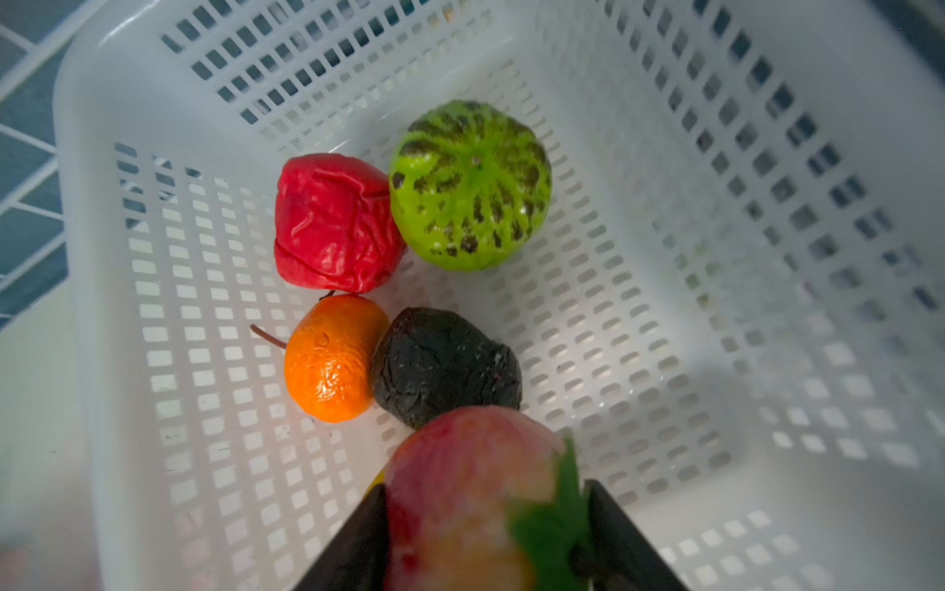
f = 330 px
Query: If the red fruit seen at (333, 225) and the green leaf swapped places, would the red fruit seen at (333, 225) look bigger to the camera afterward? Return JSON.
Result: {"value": "yes"}
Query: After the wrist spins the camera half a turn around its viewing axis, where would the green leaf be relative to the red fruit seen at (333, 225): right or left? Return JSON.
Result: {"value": "left"}
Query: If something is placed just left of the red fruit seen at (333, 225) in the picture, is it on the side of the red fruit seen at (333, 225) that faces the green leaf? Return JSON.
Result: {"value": "no"}
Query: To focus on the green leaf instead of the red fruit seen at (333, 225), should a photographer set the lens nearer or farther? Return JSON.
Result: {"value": "nearer"}
